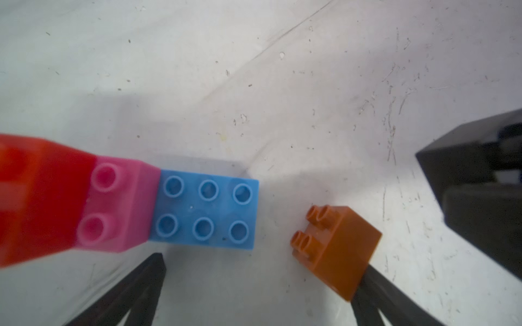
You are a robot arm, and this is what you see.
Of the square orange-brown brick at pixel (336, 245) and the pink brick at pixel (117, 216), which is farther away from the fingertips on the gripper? The pink brick.
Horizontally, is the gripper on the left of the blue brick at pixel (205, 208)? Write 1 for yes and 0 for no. 0
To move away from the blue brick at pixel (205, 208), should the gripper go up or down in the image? Down.
